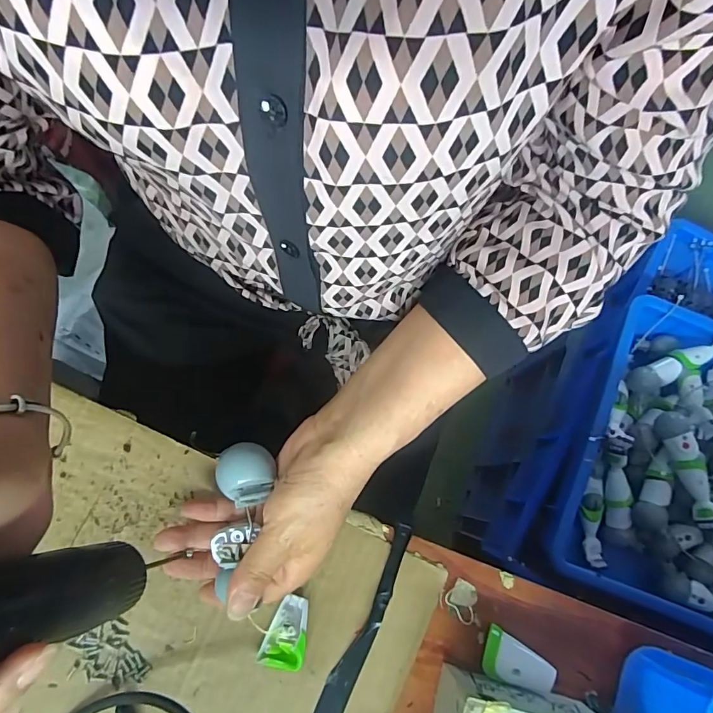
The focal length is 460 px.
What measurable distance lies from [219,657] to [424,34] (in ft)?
1.092

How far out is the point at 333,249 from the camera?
23.2 centimetres

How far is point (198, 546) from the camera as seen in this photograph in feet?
0.892

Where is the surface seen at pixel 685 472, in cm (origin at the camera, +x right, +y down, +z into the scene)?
(39.2, 14.0, 55.4)

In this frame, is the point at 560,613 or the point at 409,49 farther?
the point at 560,613

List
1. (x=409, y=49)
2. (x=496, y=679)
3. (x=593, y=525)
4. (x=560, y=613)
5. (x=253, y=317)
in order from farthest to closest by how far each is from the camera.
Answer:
(x=593, y=525), (x=253, y=317), (x=560, y=613), (x=496, y=679), (x=409, y=49)

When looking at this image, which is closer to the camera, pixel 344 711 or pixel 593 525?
pixel 344 711

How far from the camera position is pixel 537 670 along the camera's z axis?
27.8 centimetres

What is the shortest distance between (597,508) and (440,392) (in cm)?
46.9

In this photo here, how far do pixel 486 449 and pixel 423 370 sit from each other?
81.6 cm

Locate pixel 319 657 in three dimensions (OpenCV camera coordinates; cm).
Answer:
(-2.4, 19.2, 27.9)

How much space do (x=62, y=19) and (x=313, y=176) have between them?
3.60 inches

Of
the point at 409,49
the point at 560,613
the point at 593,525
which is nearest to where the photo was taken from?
the point at 409,49

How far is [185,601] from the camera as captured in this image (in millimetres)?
287

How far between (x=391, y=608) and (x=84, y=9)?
0.324 meters

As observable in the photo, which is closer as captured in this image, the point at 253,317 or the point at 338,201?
the point at 338,201

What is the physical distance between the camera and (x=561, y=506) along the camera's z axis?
0.583 metres

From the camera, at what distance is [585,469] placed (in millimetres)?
569

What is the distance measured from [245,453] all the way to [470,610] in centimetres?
18.4

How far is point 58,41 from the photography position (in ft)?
0.498

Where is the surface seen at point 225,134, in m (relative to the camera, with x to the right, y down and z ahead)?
(-0.051, -0.085, 0.182)

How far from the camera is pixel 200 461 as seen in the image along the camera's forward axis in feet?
1.026

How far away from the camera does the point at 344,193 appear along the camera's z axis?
7.60 inches
